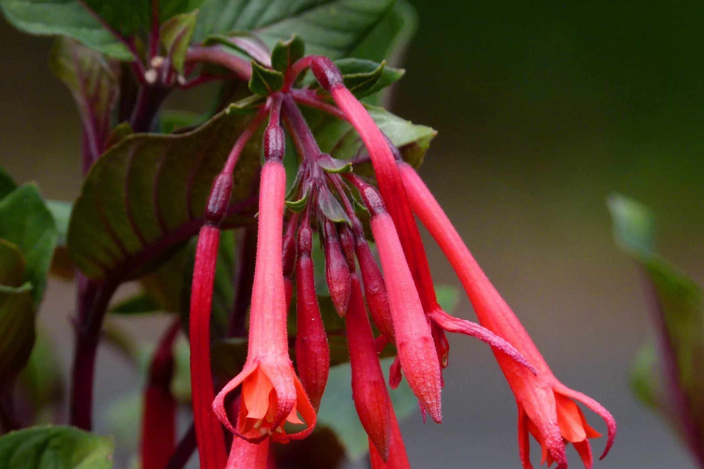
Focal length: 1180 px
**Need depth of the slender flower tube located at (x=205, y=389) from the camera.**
18.2 cm

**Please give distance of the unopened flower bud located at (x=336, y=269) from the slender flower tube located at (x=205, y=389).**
2.8 cm

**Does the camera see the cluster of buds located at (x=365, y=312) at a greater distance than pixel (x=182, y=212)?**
no

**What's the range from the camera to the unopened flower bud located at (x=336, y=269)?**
17.6 cm

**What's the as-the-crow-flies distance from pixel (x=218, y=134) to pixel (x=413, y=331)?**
5.3 cm

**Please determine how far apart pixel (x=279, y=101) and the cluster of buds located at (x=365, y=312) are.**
3.6 cm

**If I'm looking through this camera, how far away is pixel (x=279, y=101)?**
18.6 cm

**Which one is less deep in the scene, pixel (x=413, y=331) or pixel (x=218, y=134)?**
pixel (x=413, y=331)

